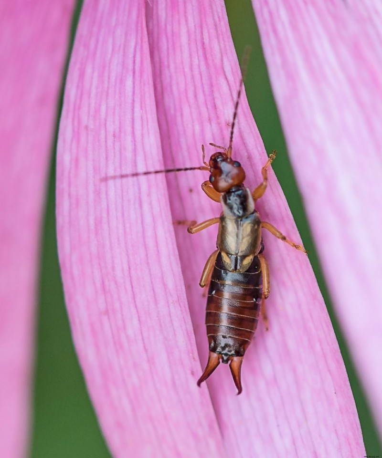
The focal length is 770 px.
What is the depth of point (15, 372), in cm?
4.5
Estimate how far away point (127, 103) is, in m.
0.043
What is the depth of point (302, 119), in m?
0.040
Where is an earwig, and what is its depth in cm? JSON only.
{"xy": [231, 256], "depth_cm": 4.5}
